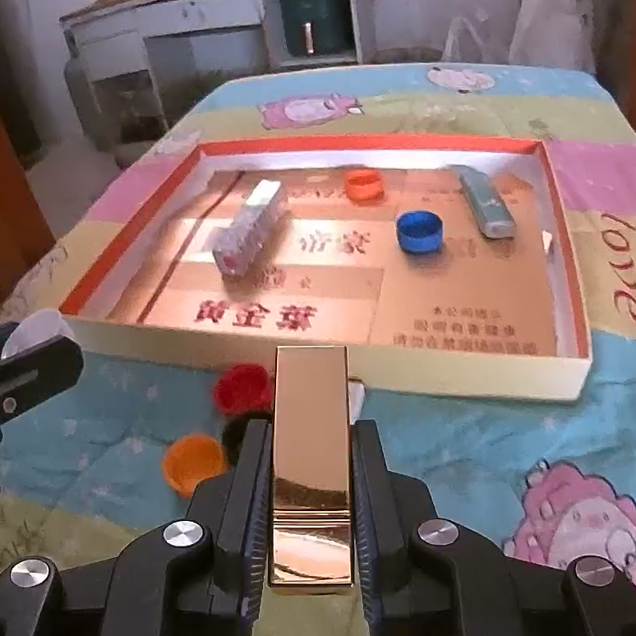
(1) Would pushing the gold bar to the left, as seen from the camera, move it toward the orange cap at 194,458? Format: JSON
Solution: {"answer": "yes"}
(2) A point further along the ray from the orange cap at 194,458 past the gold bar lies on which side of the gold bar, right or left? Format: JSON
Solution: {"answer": "right"}
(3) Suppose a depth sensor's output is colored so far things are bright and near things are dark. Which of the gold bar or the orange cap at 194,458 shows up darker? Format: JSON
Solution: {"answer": "the gold bar"}
